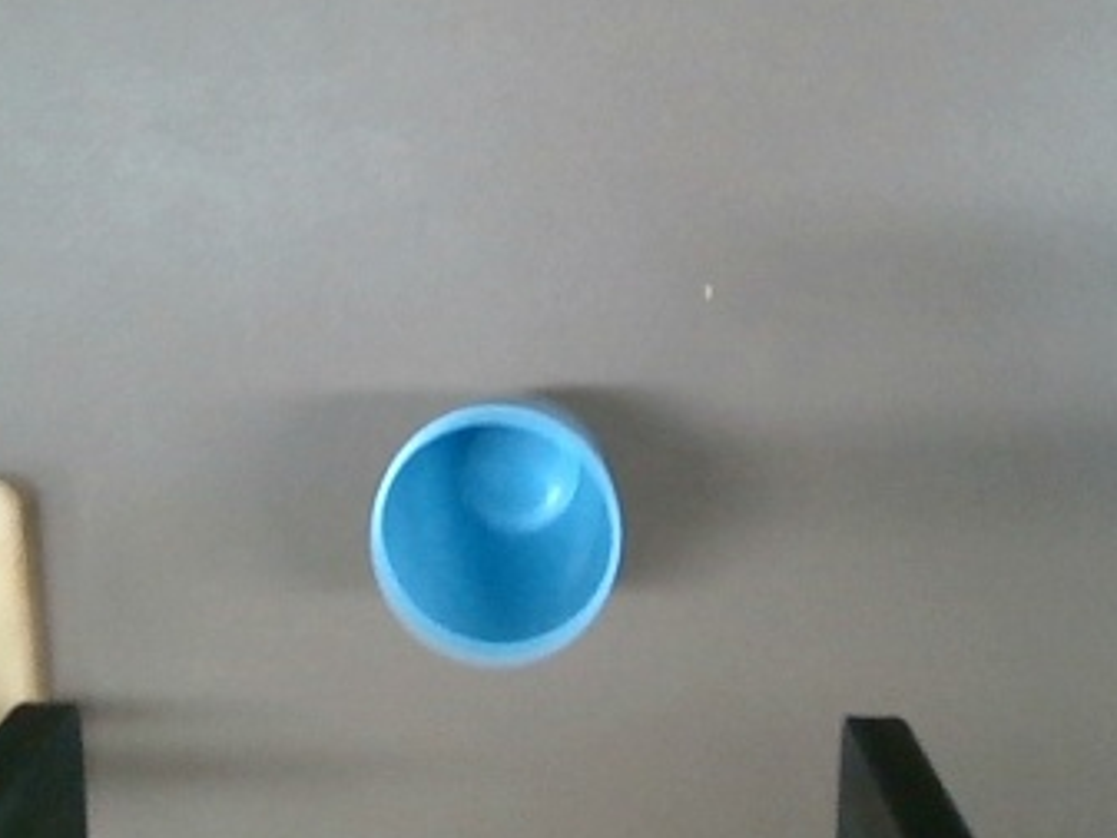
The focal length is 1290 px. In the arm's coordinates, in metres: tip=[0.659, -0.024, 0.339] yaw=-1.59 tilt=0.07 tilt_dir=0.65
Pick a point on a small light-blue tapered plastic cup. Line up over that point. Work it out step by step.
Small light-blue tapered plastic cup: pixel (492, 511)
Spot straight below the gripper: (559, 435)
Error right in the picture ≈ -0.026 m
Error up in the picture ≈ -0.029 m
Picture right, in the arm's axes = (cos(yaw), sin(yaw)) = (cos(-1.59), sin(-1.59)) = (-0.019, -1.000)
Picture up, in the arm's axes = (-sin(yaw), cos(yaw)) = (1.000, -0.019)
Move = error right × picture right + error up × picture up = -0.026 × (-0.019, -1.000) + (-0.029) × (1.000, -0.019) = (-0.029, 0.027) m
Goal = tip + move = (0.659, -0.024) + (-0.029, 0.027) = (0.630, 0.003) m
Distance to move = √((-0.029)² + 0.027²) = 0.040 m
Already lined up (within 0.02 m)? 0.040 ≥ 0.02, so no
